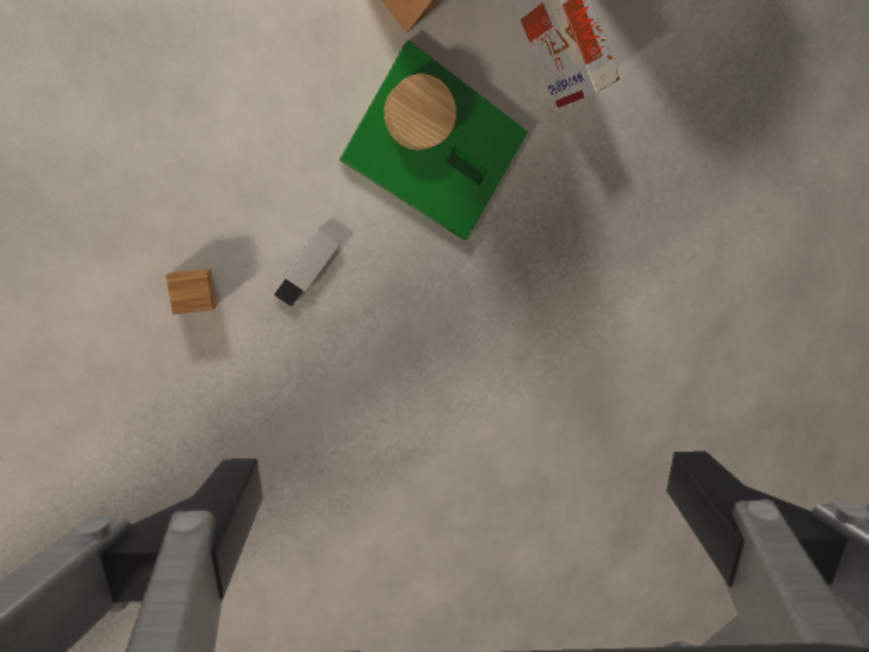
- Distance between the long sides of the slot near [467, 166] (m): 0.011
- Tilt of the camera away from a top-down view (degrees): 20
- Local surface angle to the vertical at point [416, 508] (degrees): 90
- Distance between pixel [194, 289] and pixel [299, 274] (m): 0.057
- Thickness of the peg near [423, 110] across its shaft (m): 0.039
